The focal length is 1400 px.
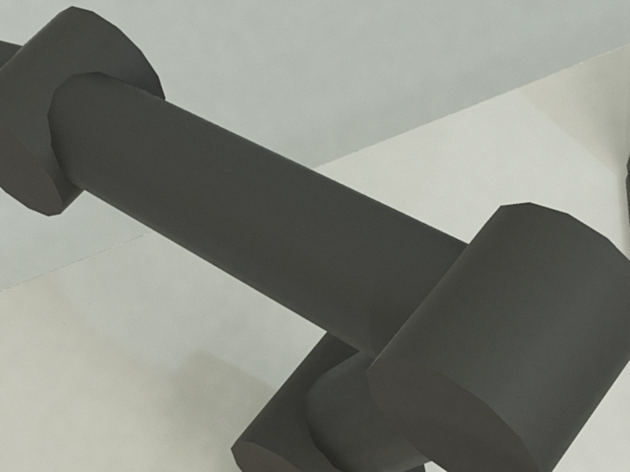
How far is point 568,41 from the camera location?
6.595 feet

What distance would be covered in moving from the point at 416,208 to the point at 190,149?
317 millimetres

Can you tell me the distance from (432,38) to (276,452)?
1.33 meters

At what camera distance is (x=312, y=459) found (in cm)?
75.0

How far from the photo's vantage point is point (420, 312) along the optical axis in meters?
0.59

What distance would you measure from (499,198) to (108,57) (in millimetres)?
328

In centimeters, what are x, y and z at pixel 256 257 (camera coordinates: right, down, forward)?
(-2.8, 1.0, 67.3)

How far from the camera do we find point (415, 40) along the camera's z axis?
2002 mm

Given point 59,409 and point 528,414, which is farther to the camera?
point 59,409

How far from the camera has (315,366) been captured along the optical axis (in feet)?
2.58

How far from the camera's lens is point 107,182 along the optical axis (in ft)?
2.50

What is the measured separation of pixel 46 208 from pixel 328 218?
0.25 meters

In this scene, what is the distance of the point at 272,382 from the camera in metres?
0.93

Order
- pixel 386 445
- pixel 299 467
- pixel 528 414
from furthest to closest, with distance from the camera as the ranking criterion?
pixel 299 467 > pixel 386 445 > pixel 528 414

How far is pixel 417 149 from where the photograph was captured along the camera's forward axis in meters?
1.03

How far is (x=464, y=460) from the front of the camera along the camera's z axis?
59.9cm

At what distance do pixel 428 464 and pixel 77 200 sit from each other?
1.03 meters

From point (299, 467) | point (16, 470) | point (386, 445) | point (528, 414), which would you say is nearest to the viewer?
point (528, 414)

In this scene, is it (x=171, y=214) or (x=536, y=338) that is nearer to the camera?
(x=536, y=338)

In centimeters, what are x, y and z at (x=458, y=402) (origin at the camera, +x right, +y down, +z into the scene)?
(5.7, 6.6, 56.0)

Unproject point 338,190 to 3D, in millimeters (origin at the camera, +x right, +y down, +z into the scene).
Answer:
(11, -22, 671)

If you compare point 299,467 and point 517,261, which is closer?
point 517,261

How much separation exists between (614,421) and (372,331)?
14.23 inches
